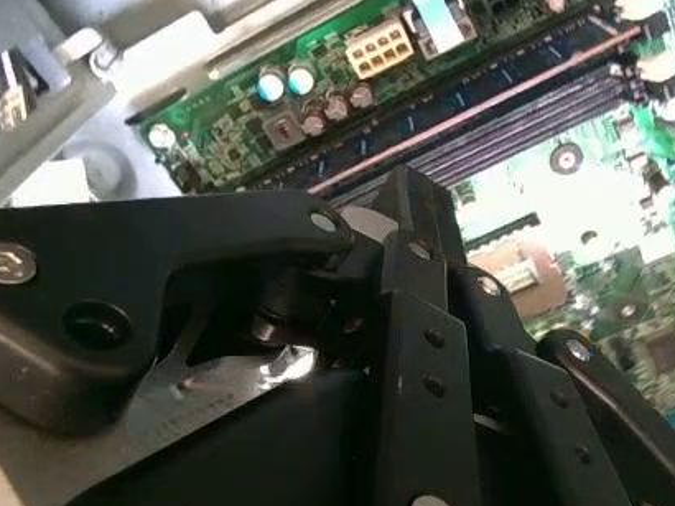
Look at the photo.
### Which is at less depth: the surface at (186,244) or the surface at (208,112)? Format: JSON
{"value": "surface at (186,244)"}

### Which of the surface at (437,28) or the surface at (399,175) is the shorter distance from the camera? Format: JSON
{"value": "surface at (399,175)"}

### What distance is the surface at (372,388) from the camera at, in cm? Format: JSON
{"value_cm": 8.3}

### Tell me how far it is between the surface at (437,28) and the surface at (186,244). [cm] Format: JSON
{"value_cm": 11.8}

